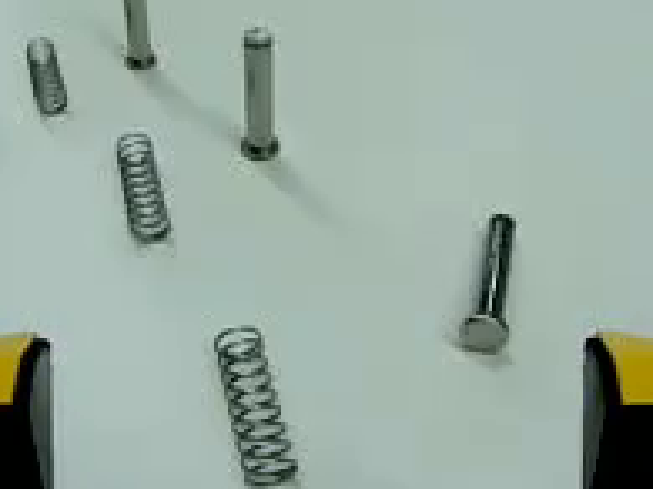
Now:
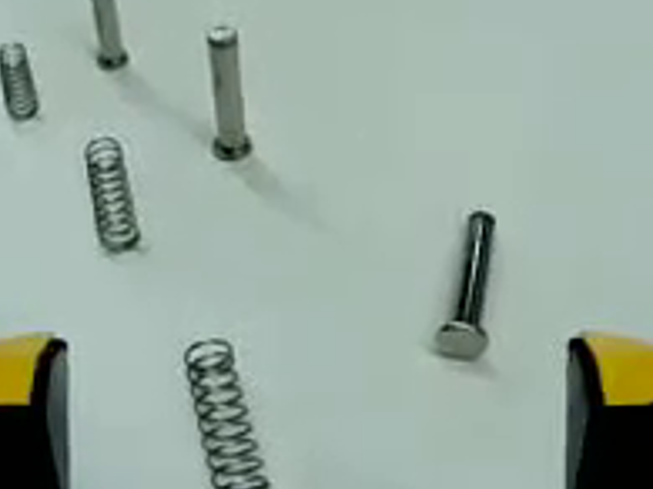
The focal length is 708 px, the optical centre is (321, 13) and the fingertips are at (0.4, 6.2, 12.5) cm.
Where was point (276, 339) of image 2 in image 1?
[299, 328]
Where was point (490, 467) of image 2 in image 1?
[508, 461]
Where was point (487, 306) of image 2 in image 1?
[507, 303]
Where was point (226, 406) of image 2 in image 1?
[255, 391]
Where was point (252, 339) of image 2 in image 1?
[276, 328]
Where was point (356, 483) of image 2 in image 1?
[377, 473]
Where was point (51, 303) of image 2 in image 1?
[72, 293]
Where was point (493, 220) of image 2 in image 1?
[513, 222]
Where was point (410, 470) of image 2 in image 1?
[431, 458]
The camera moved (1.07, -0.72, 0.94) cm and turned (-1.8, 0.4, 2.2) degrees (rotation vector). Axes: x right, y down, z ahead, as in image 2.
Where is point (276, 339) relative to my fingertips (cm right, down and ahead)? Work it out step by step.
In image 1: (299, 328)
Lens distortion: too large to triangulate
Depth by eye ≈ 21.2 cm
Right of the camera ≈ -1.5 cm
Down from the camera ≈ 10.6 cm
From the fingertips = (right, down, depth) − fingertips = (-1.5, 10.6, 21.2) − (0.4, 6.2, 12.5) = (-1.9, 4.4, 8.7) cm
Between the fingers? no
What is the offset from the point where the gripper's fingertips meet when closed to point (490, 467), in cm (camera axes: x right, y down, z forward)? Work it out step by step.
In image 1: (508, 461)
Lens distortion: too large to triangulate
Depth by eye ≈ 17.0 cm
Right of the camera ≈ 4.9 cm
Down from the camera ≈ 13.1 cm
From the fingertips = (right, down, depth) − fingertips = (4.9, 13.1, 17.0) − (0.4, 6.2, 12.5) = (4.5, 6.9, 4.5) cm
Between the fingers? no
